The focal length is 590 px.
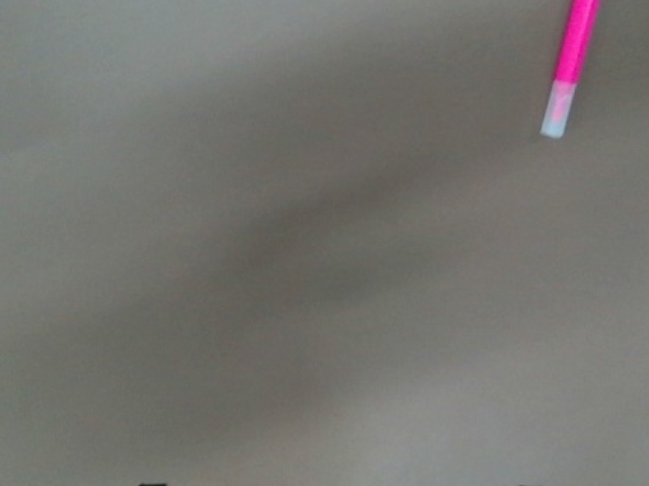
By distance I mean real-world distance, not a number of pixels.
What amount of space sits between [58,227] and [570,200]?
1.155ft

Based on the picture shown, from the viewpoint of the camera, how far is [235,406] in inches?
18.38

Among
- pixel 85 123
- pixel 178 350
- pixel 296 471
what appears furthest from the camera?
pixel 296 471

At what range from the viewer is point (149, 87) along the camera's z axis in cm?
36.3

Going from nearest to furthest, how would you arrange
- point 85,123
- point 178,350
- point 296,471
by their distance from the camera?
point 85,123 → point 178,350 → point 296,471

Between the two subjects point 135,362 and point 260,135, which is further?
point 135,362

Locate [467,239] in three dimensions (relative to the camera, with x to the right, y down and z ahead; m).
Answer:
(0.105, -0.002, 0.424)

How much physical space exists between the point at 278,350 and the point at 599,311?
0.263 meters

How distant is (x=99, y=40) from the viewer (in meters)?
0.351

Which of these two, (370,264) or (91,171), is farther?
(370,264)

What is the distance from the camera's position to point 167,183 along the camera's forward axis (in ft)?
1.273

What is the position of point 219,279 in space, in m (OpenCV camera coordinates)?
(-0.073, 0.026, 0.419)

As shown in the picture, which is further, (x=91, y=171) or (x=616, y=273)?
(x=616, y=273)

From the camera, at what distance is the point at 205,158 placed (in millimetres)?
384

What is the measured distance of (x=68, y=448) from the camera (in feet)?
1.538

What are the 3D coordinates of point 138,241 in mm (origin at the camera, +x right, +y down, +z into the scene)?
(-122, 0, 403)

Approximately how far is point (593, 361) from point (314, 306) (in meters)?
0.250

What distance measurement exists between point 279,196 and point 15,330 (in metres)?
0.206

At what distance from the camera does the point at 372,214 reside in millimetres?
410

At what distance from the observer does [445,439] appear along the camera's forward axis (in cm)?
50.4

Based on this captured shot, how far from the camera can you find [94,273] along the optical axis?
16.12 inches

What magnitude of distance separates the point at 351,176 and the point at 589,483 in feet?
1.327

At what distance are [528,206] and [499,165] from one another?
0.041 m
